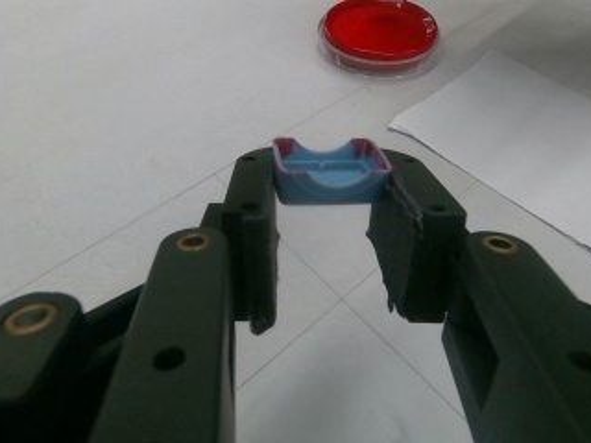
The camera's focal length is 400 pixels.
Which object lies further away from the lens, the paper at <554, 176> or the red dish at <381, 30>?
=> The red dish
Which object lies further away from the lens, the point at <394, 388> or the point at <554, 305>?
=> The point at <394, 388>
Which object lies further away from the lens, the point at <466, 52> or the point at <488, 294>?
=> The point at <466, 52>
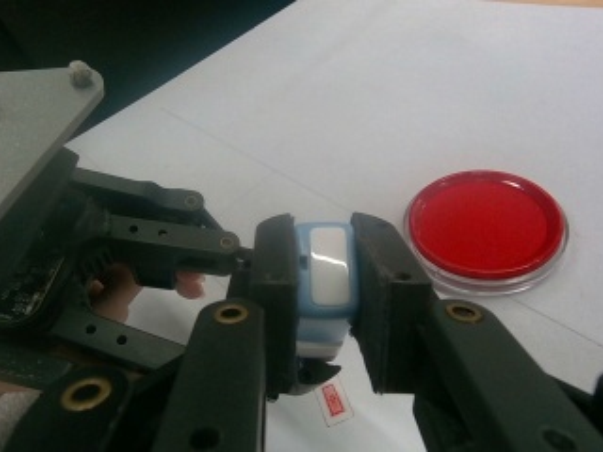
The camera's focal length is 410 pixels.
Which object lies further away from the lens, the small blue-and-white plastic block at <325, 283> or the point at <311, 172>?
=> The point at <311, 172>
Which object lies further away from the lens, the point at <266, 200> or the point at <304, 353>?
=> The point at <266, 200>
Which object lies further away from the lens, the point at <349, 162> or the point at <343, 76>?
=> The point at <343, 76>
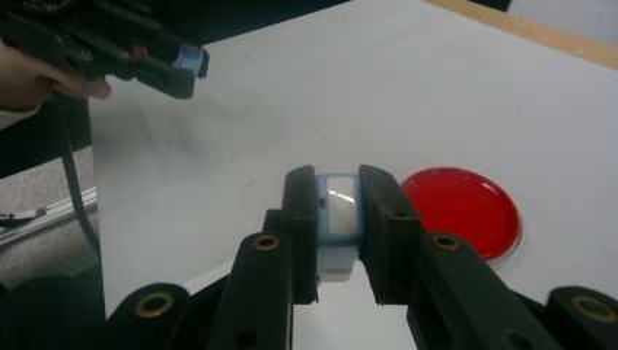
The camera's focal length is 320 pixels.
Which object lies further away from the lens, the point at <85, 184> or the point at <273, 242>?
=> The point at <85, 184>
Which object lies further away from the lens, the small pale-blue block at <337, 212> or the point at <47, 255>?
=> The point at <47, 255>
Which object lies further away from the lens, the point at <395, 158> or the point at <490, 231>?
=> The point at <395, 158>
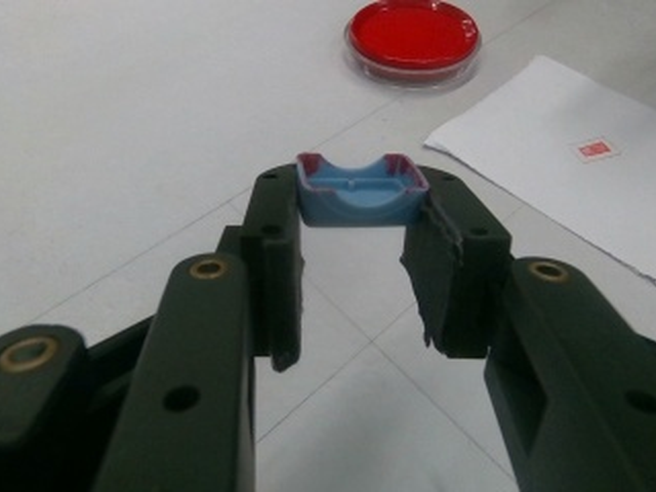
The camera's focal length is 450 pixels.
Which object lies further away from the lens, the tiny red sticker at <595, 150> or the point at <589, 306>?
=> The tiny red sticker at <595, 150>
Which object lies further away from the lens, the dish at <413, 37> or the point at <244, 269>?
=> The dish at <413, 37>
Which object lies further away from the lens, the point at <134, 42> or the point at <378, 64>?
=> The point at <134, 42>
